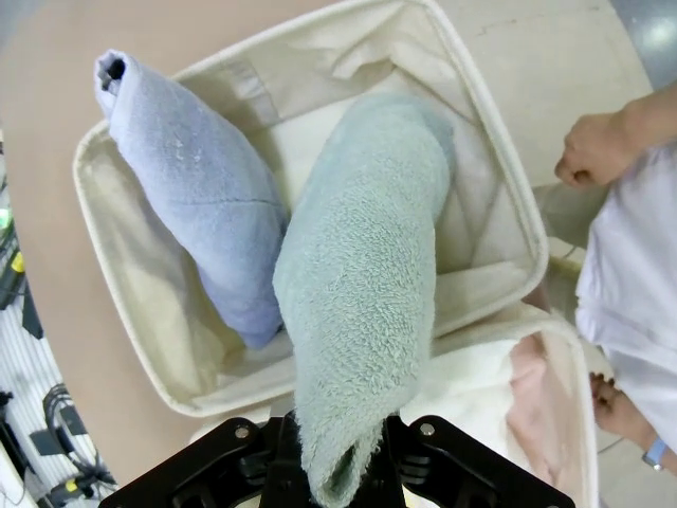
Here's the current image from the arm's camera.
Okay, the grey-green towel at (365, 296) versus the spot at pixel (559, 455): which one's closer to the camera?
(a) the spot at pixel (559, 455)
(b) the grey-green towel at (365, 296)

(b)

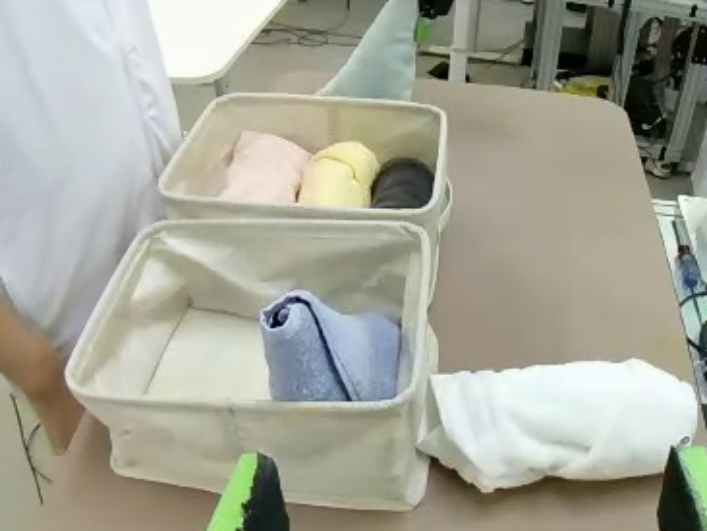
Okay, the spot at pixel (410, 93) versus the dark grey towel at (404, 184): which one's closer to the camera?
(a) the spot at pixel (410, 93)
(b) the dark grey towel at (404, 184)

(b)

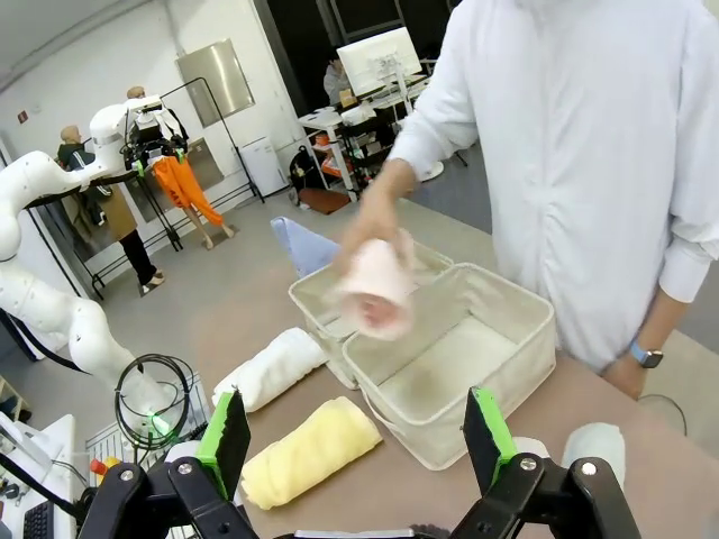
Okay, the spot at pixel (163, 226) versus the monitor at (378, 58): which one's closer to the camera?
(a) the monitor at (378, 58)
(b) the spot at pixel (163, 226)

(a)

